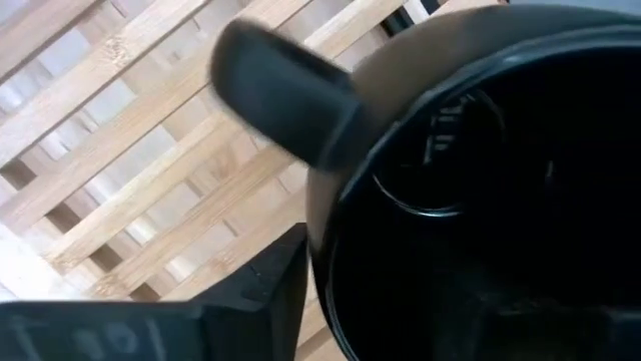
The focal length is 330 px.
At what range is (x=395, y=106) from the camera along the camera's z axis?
0.212ft

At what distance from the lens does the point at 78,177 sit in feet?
0.498

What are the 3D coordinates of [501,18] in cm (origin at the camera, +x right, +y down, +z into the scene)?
(3.7, -3.5, 6.9)

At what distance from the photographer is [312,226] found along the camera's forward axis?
7.8 cm

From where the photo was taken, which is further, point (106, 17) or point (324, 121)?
point (106, 17)

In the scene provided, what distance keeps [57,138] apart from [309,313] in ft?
0.573

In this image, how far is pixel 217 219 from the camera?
16.3 cm

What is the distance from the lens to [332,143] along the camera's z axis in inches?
3.03

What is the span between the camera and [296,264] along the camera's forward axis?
0.277 ft

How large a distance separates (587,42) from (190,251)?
0.564 feet

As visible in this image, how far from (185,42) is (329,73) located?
108 millimetres

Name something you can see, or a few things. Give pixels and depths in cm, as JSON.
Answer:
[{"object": "slatted rack", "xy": [119, 170], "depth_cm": 15.6}, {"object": "black mug", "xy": [481, 201], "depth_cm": 13.7}]

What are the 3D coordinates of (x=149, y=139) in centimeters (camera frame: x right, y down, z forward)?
(-8.5, -2.1, 15.5)

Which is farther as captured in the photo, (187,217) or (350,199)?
(187,217)

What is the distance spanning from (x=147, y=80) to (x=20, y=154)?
0.068m

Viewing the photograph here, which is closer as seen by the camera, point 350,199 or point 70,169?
point 350,199

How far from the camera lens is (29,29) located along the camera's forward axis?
13.9cm

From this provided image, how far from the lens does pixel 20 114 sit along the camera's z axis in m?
0.145
